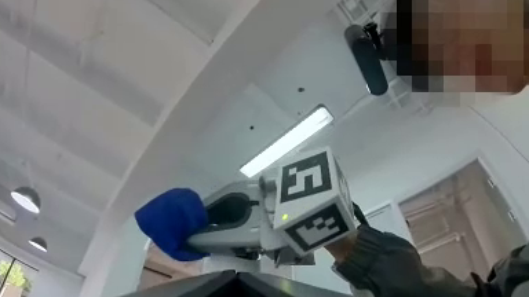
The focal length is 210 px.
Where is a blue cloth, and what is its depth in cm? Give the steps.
Location: (175, 213)
Edges: (152, 240), (205, 214)
Size in pixels = sqrt((205 - 152)^2 + (240 - 214)^2) = 59 px
Actual size: about 7.2 cm
Depth = focal length * actual size / size in pixels = 210 * 7.2 / 59 = 25.6 cm
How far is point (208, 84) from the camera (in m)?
0.877
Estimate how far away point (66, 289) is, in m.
4.080
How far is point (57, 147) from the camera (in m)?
3.013
